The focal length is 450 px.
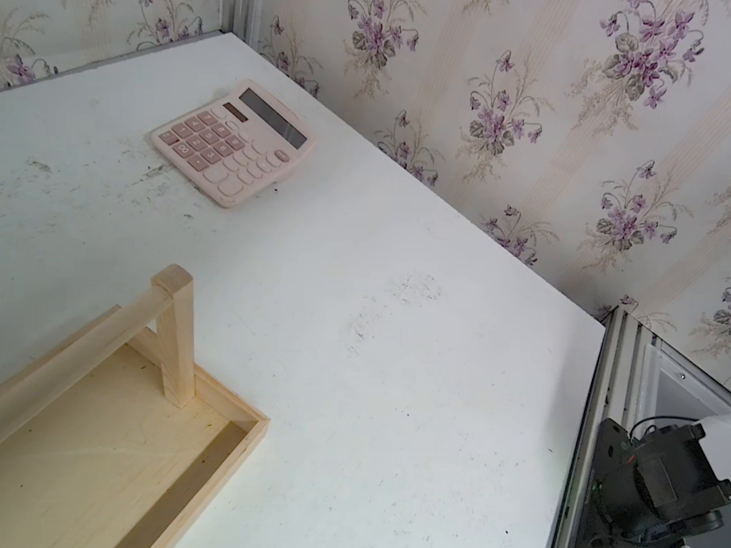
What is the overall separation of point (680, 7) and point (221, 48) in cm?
59.9

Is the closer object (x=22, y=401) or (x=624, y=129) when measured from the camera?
(x=22, y=401)

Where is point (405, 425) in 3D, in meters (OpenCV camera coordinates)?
(0.042, 0.144, 0.448)

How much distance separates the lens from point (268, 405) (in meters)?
0.425

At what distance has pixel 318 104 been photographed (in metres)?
0.722

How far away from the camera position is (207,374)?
0.388 m

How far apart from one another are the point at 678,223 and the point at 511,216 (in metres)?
0.240

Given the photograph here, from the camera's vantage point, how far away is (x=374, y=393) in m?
0.460

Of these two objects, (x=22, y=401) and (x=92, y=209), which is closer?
(x=22, y=401)

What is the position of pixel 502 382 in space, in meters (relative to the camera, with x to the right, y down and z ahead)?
(0.165, 0.122, 0.516)

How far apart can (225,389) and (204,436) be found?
4.3cm

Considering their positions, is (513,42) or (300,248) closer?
(300,248)

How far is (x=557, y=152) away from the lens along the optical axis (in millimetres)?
623

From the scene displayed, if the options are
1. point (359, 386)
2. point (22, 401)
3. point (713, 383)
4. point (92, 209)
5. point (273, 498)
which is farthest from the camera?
point (713, 383)

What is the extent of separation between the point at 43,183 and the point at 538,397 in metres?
0.552

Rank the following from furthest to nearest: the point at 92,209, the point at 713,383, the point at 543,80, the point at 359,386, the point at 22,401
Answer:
the point at 713,383 → the point at 543,80 → the point at 92,209 → the point at 359,386 → the point at 22,401

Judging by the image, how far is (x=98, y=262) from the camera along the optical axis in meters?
0.466

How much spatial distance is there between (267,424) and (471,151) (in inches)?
19.33

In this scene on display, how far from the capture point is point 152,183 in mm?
539

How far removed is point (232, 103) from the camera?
615 mm

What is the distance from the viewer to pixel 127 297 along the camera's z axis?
0.452 meters

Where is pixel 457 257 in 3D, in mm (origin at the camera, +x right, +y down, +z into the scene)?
(131, -20, 621)

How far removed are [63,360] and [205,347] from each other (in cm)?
19.0
